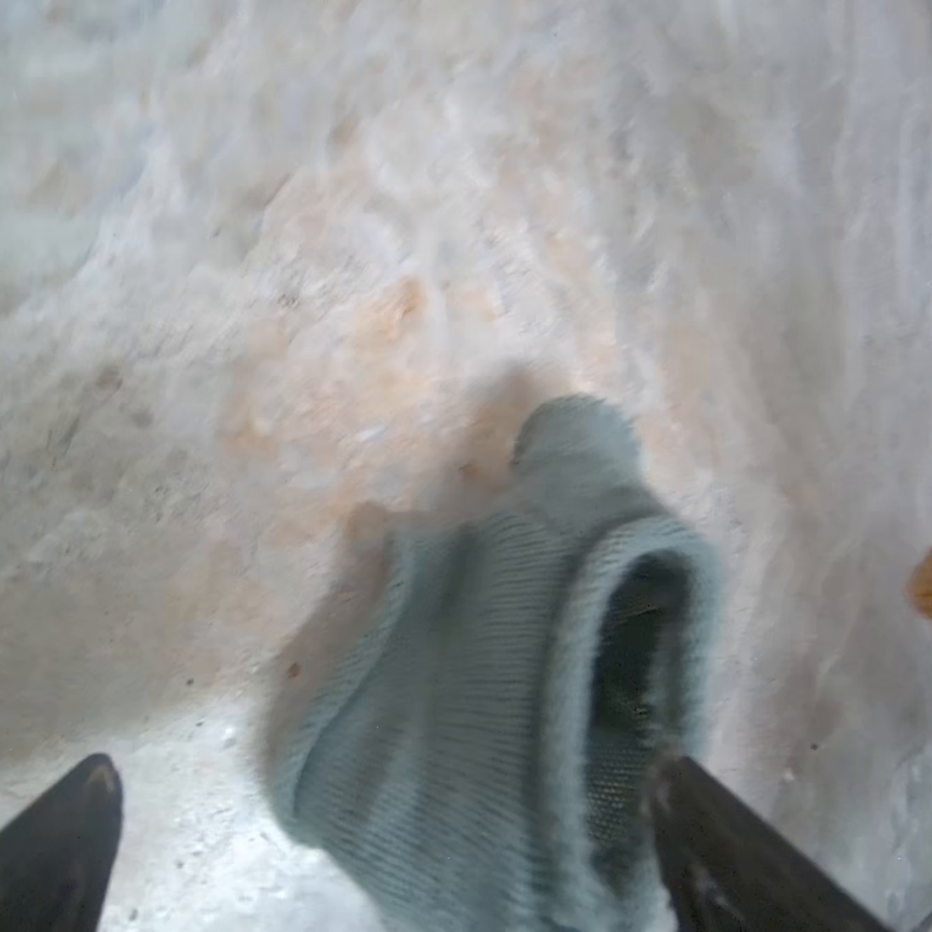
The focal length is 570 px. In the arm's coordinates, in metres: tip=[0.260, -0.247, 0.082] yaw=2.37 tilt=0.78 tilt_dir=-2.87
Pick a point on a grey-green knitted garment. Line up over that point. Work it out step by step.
Grey-green knitted garment: pixel (464, 756)
Where the gripper would land: (254, 696)
Offset right in the image ~ 0.042 m
Offset up in the image ~ -0.010 m
Image right, in the arm's axes = (cos(yaw), sin(yaw)) = (cos(2.37), sin(2.37)) = (-0.717, 0.697)
Image up, in the arm's axes = (-sin(yaw), cos(yaw)) = (-0.697, -0.717)
Move = offset right * image right + offset up * image up = 0.042 * (-0.717, 0.697) + (-0.010) * (-0.697, -0.717) = (-0.023, 0.036) m
New position = tip + move = (0.260, -0.247) + (-0.023, 0.036) = (0.237, -0.211) m
Distance to move = sqrt((-0.023)**2 + 0.036**2) = 0.043 m
Lined up to begin with (within 0.02 m)? 0.043 >= 0.02, so no
